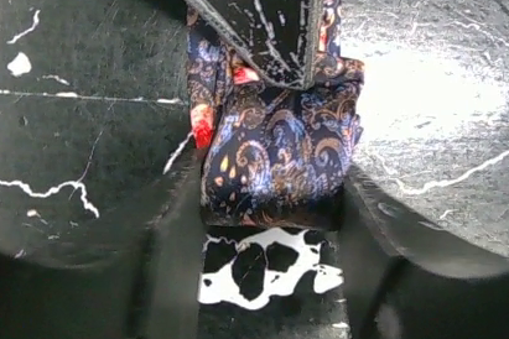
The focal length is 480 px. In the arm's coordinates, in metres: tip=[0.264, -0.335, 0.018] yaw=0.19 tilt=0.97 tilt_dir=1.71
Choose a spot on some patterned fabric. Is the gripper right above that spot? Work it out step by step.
Patterned fabric: at (278, 144)
Spot straight below the gripper: (275, 167)
Error right in the picture ≈ -0.001 m
Error up in the picture ≈ 0.006 m
Picture right, in the arm's axes = (cos(yaw), sin(yaw)) = (cos(0.19), sin(0.19)) = (0.982, 0.189)
Picture up, in the arm's axes = (-sin(yaw), cos(yaw)) = (-0.189, 0.982)
Move = error right × picture right + error up × picture up = -0.001 × (0.982, 0.189) + 0.006 × (-0.189, 0.982) = (-0.002, 0.006) m
Goal = tip + move = (0.264, -0.335) + (-0.002, 0.006) = (0.262, -0.329) m
Distance to move = √((-0.002)² + 0.006²) = 0.006 m
Lined up (within 0.02 m)? 0.006 < 0.02, so yes
